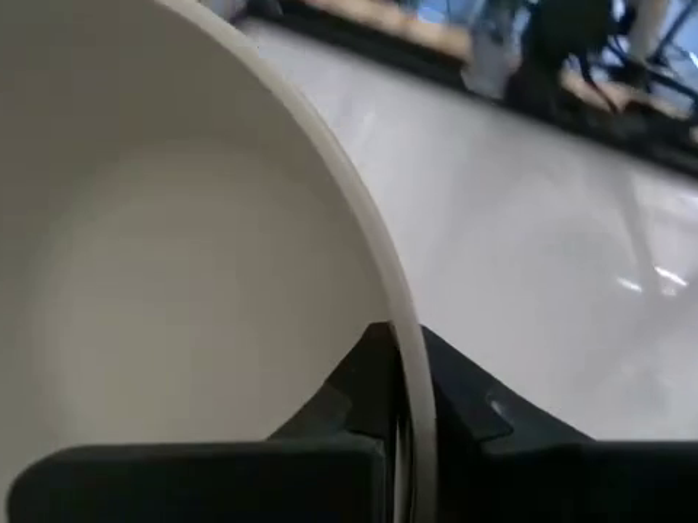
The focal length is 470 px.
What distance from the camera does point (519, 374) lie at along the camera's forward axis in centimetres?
37.2

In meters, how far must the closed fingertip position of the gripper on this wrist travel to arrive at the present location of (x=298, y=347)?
0.04

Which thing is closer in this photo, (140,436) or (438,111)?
(140,436)

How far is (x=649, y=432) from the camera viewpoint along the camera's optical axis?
362 millimetres

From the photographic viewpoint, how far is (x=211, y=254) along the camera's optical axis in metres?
0.14

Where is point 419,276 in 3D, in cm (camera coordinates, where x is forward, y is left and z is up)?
(41.1, -6.2, -1.3)

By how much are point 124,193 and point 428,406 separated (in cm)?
11.6

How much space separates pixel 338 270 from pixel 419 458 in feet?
0.19

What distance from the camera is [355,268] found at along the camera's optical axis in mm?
119

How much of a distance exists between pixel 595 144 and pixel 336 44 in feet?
1.14

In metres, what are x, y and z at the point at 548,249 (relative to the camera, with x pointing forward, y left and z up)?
(0.458, -0.196, 0.012)

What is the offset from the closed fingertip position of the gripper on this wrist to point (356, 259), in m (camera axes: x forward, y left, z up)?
(0.009, 0.010, 0.021)

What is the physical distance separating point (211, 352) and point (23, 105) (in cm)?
8.6

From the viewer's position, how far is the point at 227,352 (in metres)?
0.14

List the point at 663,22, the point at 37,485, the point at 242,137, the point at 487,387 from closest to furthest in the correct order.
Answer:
the point at 37,485
the point at 487,387
the point at 242,137
the point at 663,22

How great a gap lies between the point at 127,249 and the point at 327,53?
20.25 inches

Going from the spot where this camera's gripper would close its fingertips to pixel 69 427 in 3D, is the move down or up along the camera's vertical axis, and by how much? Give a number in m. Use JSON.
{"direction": "down", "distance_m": 0.034}

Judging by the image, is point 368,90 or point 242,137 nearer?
point 242,137

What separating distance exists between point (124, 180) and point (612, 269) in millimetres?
454

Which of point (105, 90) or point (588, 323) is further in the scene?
point (588, 323)

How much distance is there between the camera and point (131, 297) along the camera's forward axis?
0.15 m

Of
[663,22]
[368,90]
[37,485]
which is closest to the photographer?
[37,485]

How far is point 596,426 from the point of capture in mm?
355

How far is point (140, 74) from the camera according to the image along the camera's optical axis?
0.12 metres

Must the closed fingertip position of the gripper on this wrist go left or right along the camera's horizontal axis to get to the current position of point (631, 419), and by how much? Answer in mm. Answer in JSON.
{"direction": "right", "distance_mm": 213}

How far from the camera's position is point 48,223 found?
148mm

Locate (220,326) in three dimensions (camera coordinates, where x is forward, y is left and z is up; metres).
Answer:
(0.144, 0.039, -0.020)
